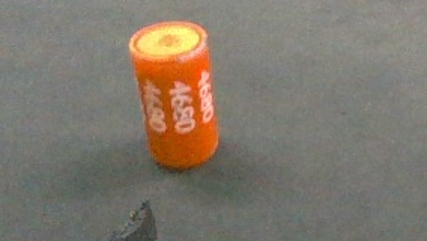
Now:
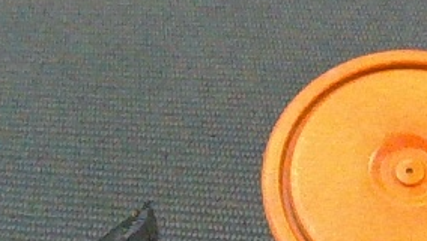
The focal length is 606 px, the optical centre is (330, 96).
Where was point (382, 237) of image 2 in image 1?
[138, 51]
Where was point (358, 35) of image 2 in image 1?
hidden
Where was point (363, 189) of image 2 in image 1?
[136, 44]
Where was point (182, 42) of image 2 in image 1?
[92, 75]
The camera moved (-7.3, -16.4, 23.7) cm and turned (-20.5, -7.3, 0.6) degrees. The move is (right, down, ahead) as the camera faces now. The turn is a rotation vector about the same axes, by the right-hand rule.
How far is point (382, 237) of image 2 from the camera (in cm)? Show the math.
Match in image 1: (138, 51)
Lens distortion: small
With the camera's turn undone = (138, 51) rotated by (20.5, 7.3, -0.6) degrees = (205, -176)
Shift in y = -176 - 237 = -413 px
Pixels from centre = -176 - 96 = -272 px
Depth = (focal length × move down - pixels from centre × move ahead) / shift = (606 × (-16.4) - (-272) × 23.7) / (-413) = (-9938.4 - (-6446.4)) / (-413) = -3492 / (-413) = 8.5 cm
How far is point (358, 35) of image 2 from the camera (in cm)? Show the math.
Match in image 1: hidden, so can't triangulate
Estimated depth ≈ 21.7 cm
